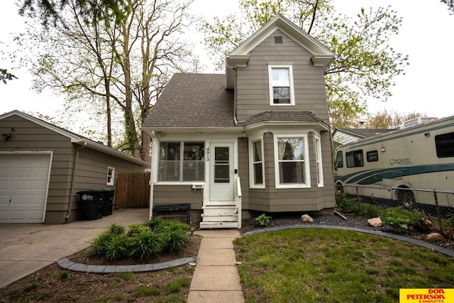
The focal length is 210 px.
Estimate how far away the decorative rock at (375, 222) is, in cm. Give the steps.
Edges: (367, 223), (382, 221)
Physical size ≈ 38.1 cm
Size in pixels = √((382 - 367)² + (223 - 221)²) = 15 px
Depth = focal length · physical size / size in pixels = 210 · 38.1 / 15 = 533.4 cm
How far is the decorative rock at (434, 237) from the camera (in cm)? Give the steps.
Edges: (425, 237), (442, 237)
Physical size ≈ 35.7 cm
Size in pixels = 442 - 425 = 17 px
Depth = focal length · physical size / size in pixels = 210 · 35.7 / 17 = 441.0 cm
